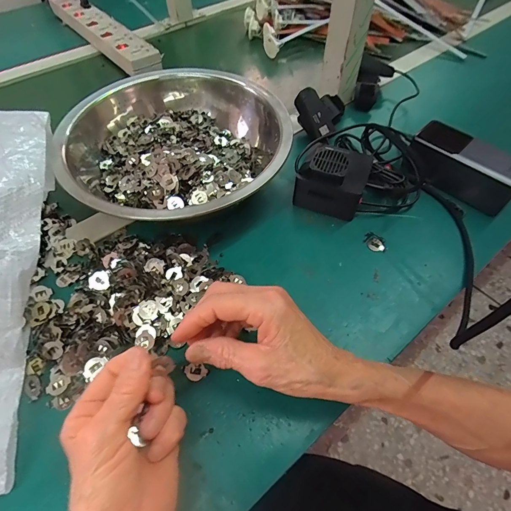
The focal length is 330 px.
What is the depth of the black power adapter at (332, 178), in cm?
38.9
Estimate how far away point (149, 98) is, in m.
0.361
